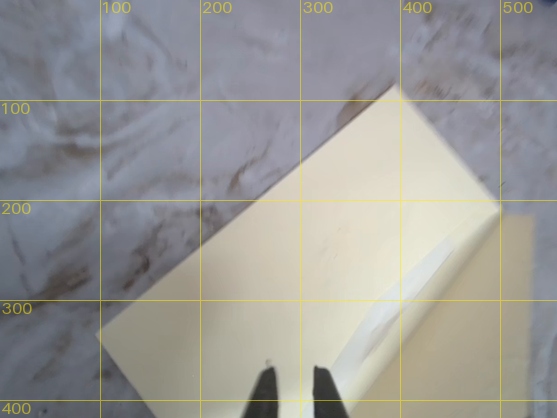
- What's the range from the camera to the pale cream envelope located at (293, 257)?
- 167 mm
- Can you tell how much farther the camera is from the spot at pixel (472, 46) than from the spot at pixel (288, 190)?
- 53 mm
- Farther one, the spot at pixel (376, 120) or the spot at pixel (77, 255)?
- The spot at pixel (376, 120)
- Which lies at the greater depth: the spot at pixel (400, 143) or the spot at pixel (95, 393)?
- The spot at pixel (400, 143)
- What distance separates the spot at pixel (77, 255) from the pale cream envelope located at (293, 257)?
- 105 mm
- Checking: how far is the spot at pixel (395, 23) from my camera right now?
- 223 mm
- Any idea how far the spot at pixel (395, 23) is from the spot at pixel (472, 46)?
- 65 mm
